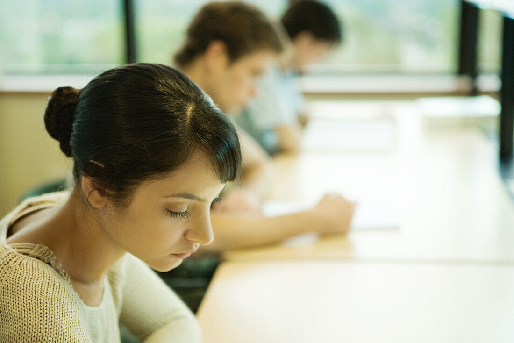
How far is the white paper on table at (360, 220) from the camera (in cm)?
152.8
